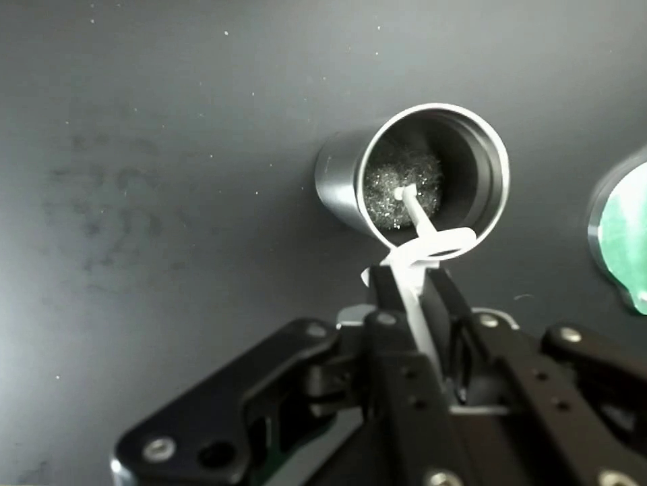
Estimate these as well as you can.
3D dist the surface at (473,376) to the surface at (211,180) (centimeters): 41
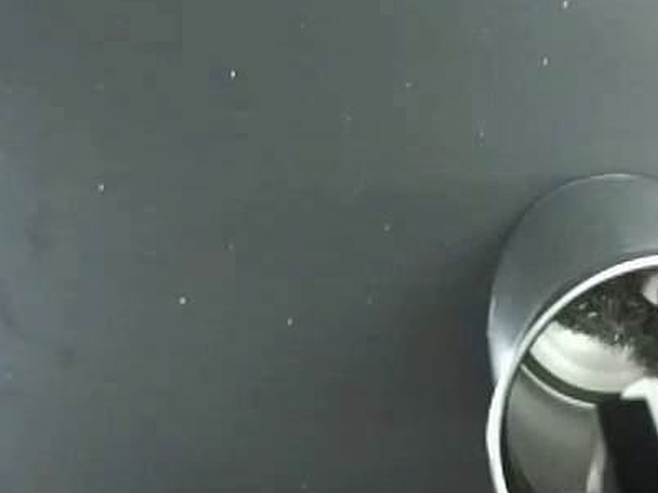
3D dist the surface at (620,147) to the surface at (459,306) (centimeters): 9
